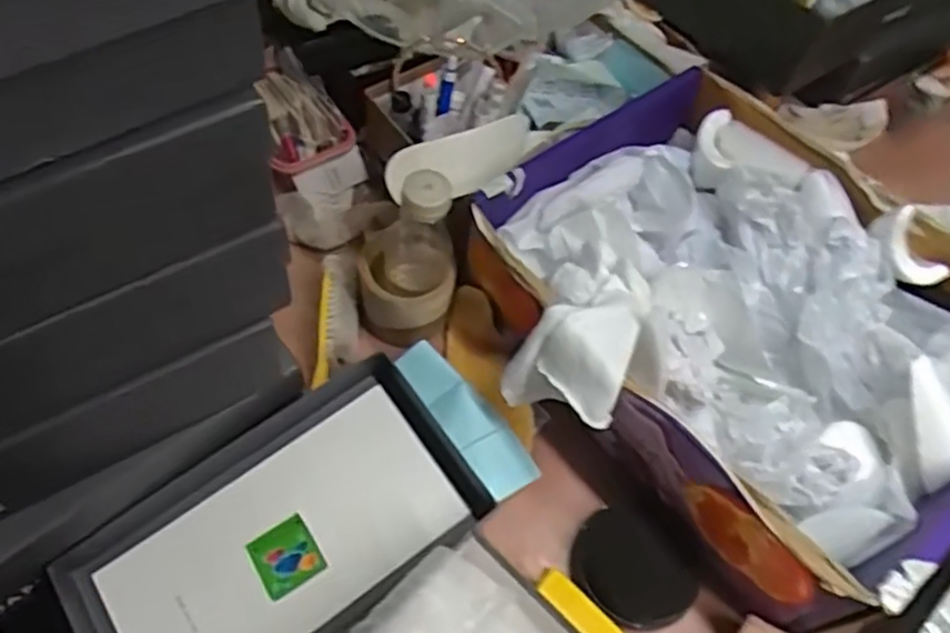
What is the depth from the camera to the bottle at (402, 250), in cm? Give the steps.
Edge pixels: (410, 173), (419, 340)
True span across the view ~ 14.6 cm
Span in pixels = sqrt((419 - 410)**2 + (340 - 173)**2) = 167 px
Focal length ~ 730 px
Depth = focal length * true span / span in pixels = 730 * 14.6 / 167 = 63.8 cm
